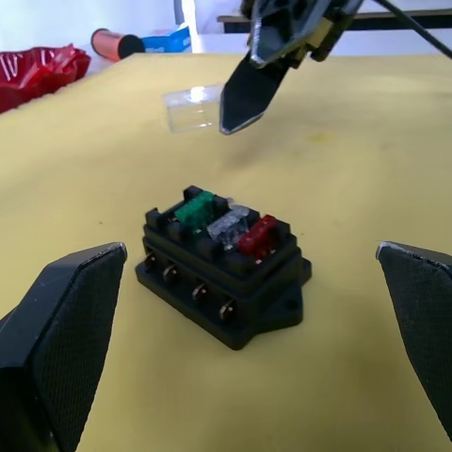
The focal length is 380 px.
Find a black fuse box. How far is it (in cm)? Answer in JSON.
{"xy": [228, 266], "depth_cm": 13.7}
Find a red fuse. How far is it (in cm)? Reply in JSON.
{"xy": [257, 242], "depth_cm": 13.7}
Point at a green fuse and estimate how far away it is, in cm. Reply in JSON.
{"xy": [196, 214], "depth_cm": 15.4}
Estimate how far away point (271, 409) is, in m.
0.117
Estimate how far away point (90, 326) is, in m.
0.077
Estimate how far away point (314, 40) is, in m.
0.221
